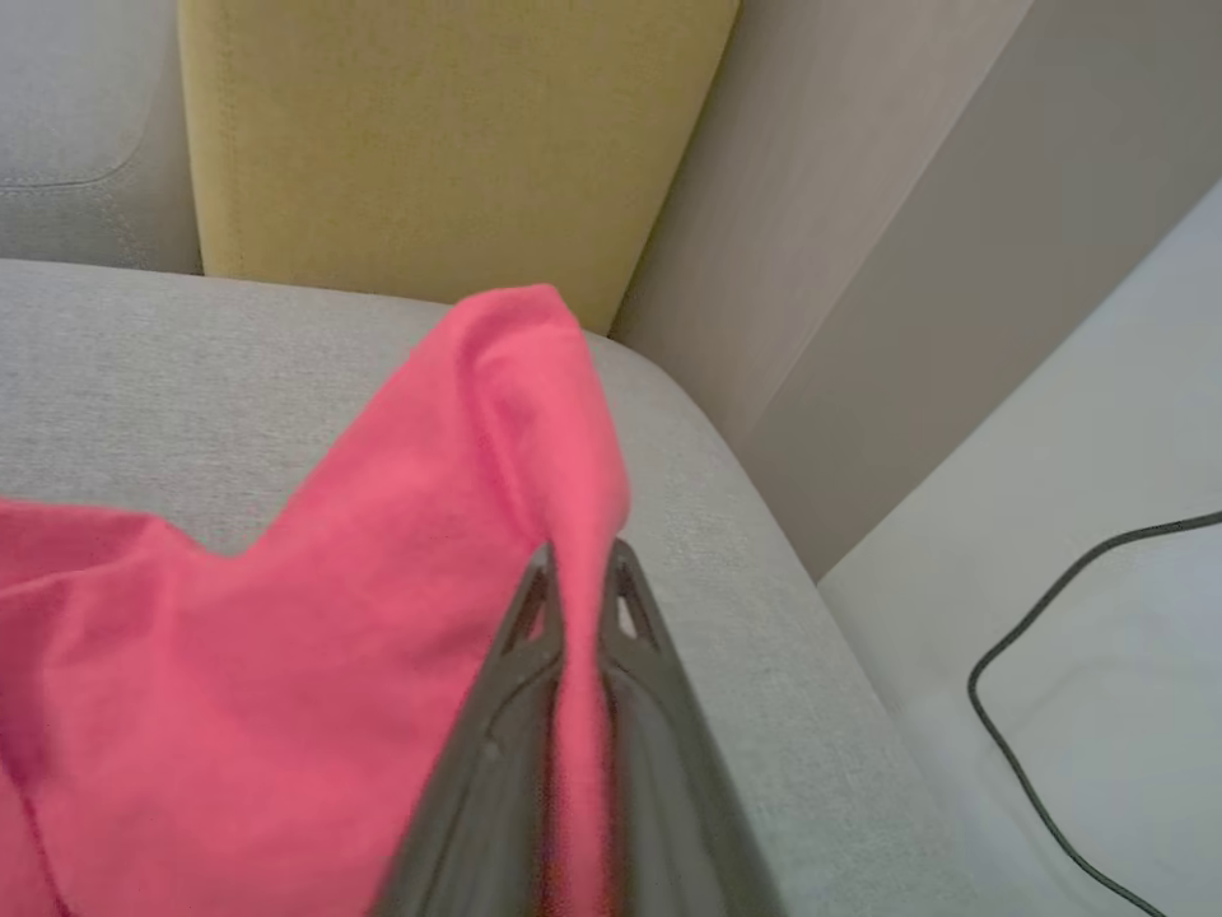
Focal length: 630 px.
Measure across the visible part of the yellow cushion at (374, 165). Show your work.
Real size ≈ 30.9 cm
Edge pixels: (192, 165), (675, 165)
Size in the image = 675 − 192 = 483 px
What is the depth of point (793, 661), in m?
0.261
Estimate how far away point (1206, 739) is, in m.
0.390
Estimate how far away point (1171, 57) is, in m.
0.284
